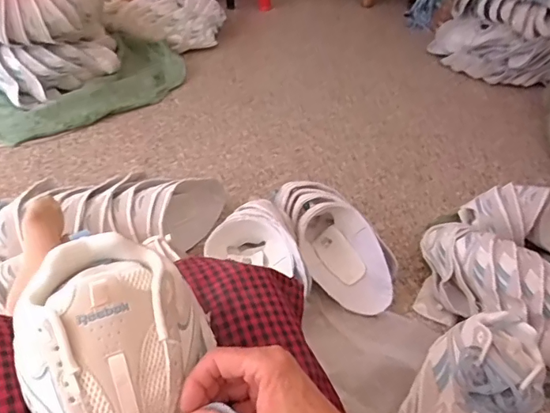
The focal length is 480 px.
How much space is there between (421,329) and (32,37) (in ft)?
3.820

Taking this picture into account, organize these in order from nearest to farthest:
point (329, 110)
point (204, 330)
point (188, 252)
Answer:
1. point (204, 330)
2. point (188, 252)
3. point (329, 110)

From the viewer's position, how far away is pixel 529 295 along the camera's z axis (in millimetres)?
836

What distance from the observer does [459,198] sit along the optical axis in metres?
1.227

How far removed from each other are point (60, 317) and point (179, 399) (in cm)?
10.0

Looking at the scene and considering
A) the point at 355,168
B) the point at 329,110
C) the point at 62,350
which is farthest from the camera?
the point at 329,110

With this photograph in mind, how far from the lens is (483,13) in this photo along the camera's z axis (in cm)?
165.5

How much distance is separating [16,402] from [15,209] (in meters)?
0.621

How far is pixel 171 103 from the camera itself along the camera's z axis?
1441mm

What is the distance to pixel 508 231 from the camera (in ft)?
3.411

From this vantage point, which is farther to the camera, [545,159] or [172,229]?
[545,159]

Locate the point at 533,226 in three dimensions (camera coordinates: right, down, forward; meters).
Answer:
(0.563, 0.044, 1.044)

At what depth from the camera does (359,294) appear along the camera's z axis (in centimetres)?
95.7

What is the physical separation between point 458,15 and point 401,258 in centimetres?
117.5

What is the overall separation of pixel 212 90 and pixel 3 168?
64.9 cm

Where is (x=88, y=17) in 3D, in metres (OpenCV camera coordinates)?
(-0.533, -0.542, 1.378)

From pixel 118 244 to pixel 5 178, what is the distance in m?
0.893

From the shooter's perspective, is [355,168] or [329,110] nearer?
[355,168]

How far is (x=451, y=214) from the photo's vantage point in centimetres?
118.5

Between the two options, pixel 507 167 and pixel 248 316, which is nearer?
pixel 248 316

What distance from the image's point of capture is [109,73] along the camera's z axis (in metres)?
1.461

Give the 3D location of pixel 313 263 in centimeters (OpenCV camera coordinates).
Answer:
(7.9, 11.8, 99.1)

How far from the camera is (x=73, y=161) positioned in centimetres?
120.0
